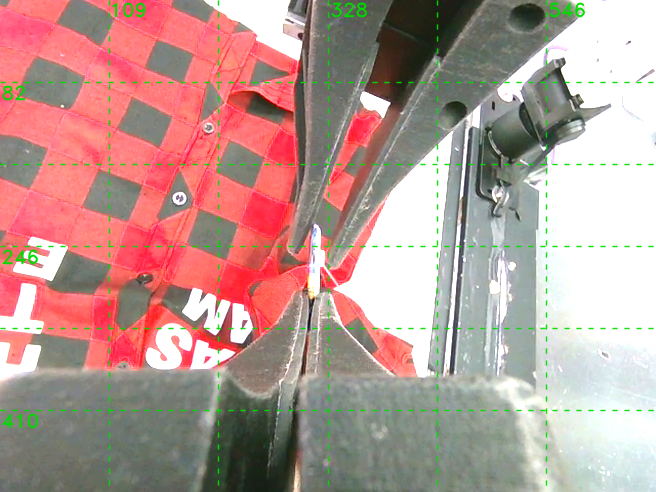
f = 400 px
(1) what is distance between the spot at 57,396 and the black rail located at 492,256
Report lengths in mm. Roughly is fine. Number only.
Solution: 544
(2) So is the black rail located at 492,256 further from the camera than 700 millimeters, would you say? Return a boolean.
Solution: false
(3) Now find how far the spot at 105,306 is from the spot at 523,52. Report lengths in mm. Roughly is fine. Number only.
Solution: 317
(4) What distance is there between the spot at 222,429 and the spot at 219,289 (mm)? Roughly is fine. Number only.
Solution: 335
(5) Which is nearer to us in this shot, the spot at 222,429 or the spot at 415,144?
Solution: spot at 222,429
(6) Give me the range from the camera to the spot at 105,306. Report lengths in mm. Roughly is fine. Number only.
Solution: 306
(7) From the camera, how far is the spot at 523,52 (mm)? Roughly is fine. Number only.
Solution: 100
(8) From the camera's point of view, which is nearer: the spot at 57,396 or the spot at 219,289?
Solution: spot at 57,396
